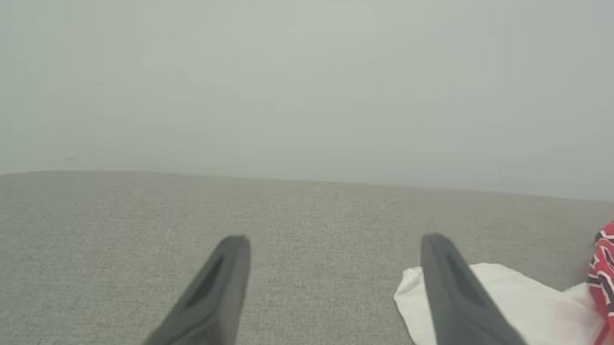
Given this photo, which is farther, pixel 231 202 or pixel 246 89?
pixel 246 89

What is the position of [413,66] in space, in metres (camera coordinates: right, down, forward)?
(0.138, -0.138, 0.573)

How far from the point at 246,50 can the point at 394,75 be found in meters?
0.19

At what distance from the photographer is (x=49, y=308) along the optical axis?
277 mm

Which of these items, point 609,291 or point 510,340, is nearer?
point 510,340

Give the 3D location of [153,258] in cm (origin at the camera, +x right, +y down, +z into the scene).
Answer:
(-11.2, 6.3, 32.5)

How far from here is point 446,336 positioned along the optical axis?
0.266 ft

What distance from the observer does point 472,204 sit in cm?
42.6

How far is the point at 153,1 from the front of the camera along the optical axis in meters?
0.56

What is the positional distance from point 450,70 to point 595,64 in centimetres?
19.7

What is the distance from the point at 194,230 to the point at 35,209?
147 mm

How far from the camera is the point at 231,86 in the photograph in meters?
0.60

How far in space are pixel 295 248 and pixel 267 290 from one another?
5.4 centimetres

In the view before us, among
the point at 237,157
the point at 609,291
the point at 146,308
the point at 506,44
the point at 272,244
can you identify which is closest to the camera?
the point at 609,291

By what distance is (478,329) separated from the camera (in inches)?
2.80

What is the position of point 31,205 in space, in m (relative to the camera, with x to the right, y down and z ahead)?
(-0.242, 0.030, 0.403)

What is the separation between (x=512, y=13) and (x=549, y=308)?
41.3 cm

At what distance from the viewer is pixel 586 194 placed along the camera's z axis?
63.5 centimetres

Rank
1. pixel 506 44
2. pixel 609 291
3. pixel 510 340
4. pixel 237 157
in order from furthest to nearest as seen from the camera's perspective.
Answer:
pixel 237 157, pixel 506 44, pixel 609 291, pixel 510 340

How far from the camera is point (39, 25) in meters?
0.58

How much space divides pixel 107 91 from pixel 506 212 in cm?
52.1

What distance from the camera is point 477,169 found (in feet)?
2.05

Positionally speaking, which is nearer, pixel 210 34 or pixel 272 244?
pixel 272 244
